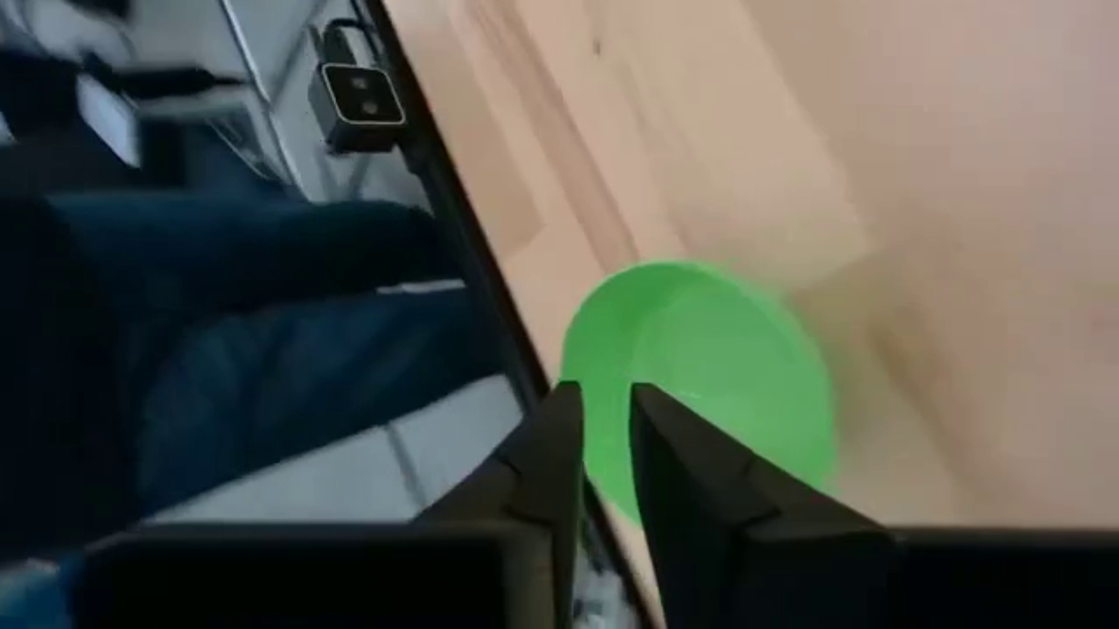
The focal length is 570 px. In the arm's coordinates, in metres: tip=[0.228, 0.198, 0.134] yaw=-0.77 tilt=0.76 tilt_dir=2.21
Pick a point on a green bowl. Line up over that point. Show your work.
Green bowl: at (677, 329)
Going straight down, the gripper lands at: (847, 295)
Offset right in the picture ≈ -0.067 m
Offset up in the picture ≈ -0.024 m
Picture right, in the arm's axes = (cos(yaw), sin(yaw)) = (cos(-0.77), sin(-0.77)) = (0.718, -0.696)
Picture up, in the arm's axes = (-sin(yaw), cos(yaw)) = (0.696, 0.718)
Move = offset right * picture right + offset up * picture up = -0.067 * (0.718, -0.696) + (-0.024) * (0.696, 0.718) = (-0.065, 0.029) m
Goal = tip + move = (0.228, 0.198) + (-0.065, 0.029) = (0.163, 0.227) m
Length of the move = sqrt((-0.065)^2 + 0.029^2) = 0.071 m
Already lined up (within 0.02 m)? 0.071 >= 0.02, so no
